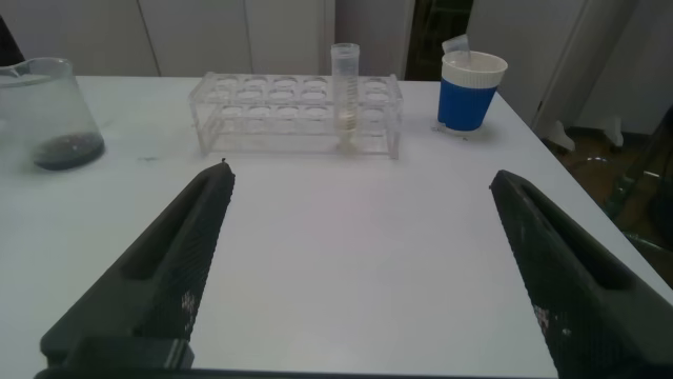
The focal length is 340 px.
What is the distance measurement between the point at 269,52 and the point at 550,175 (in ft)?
3.59

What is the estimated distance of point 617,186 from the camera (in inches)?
39.88

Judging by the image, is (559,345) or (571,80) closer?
(559,345)

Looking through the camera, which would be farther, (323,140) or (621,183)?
(621,183)

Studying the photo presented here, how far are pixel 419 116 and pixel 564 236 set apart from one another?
1.420ft

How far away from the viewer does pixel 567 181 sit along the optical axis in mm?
382

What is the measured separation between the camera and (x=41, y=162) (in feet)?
1.25

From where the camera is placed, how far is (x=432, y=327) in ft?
0.81

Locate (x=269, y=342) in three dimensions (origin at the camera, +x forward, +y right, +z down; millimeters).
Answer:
(238, -45, 104)

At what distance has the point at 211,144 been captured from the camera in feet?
1.40

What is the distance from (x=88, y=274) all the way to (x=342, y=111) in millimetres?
288

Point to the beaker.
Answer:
(47, 111)

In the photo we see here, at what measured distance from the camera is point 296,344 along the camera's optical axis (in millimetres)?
237

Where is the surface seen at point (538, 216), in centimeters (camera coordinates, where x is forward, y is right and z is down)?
(9.6, 5.8, 0.6)

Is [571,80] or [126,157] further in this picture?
[571,80]

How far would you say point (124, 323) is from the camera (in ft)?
0.21

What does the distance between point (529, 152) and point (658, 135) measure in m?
0.79

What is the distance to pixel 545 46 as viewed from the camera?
137.8 centimetres
